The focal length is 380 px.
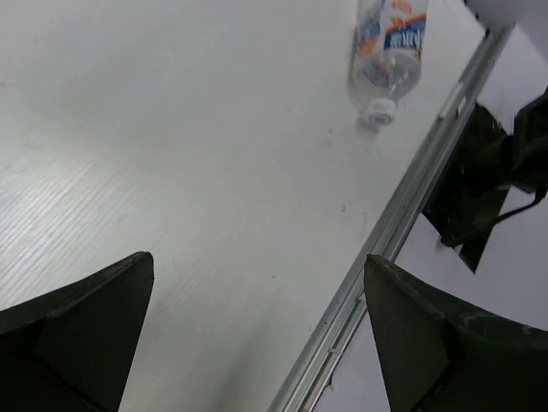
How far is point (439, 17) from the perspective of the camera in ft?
1.740

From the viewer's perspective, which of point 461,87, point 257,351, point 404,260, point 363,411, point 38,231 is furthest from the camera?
point 461,87

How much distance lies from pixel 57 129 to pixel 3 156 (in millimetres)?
43

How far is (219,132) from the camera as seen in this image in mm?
360

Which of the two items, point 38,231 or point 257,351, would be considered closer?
point 38,231

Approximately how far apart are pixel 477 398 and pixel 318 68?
0.404 metres

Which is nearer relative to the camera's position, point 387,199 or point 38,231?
point 38,231

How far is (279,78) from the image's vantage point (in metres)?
0.399

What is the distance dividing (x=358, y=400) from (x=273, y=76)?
0.343 meters

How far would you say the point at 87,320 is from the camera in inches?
3.84

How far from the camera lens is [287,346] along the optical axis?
35.6 centimetres

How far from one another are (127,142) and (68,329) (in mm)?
259

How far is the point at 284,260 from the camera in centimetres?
36.8

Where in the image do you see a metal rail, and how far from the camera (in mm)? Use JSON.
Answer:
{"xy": [392, 234], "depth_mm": 432}

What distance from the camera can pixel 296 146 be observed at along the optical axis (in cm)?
39.5

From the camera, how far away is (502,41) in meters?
0.594

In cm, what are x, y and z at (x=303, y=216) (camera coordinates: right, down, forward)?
(3.0, 1.1, 38.6)

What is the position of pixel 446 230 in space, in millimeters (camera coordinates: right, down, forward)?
(210, 30, 461)
